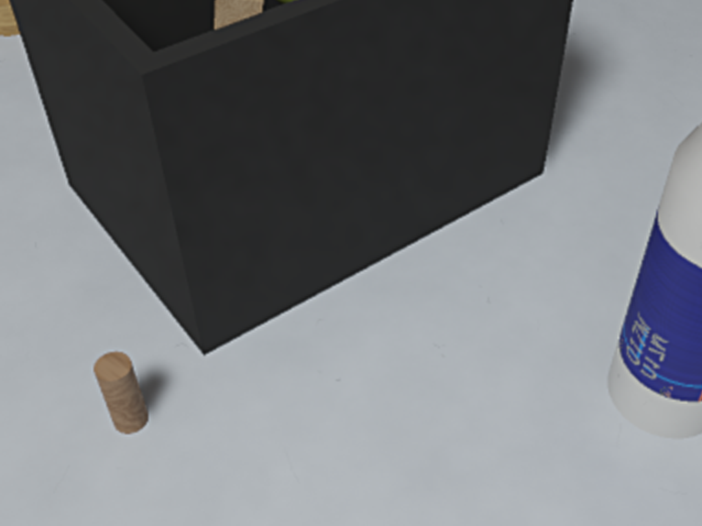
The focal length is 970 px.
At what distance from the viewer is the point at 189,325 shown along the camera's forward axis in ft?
2.06

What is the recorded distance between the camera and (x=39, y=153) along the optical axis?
0.77 m

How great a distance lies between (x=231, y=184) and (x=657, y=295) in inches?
9.62

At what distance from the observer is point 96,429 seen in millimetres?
599

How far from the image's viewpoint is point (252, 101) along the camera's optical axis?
525mm

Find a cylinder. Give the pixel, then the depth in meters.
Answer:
(121, 393), 0.566 meters

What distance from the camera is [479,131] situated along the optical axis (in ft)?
2.18

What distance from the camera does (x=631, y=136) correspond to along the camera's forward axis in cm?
77.8

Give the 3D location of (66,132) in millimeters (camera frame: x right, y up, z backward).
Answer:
(-188, 87, -670)

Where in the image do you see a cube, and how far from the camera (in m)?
(237, 0), 0.584 m

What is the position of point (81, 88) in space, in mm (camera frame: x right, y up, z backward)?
(-155, 101, -582)

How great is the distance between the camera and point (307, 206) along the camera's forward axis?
1.982ft

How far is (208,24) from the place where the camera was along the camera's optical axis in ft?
2.35

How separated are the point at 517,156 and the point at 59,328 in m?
0.34
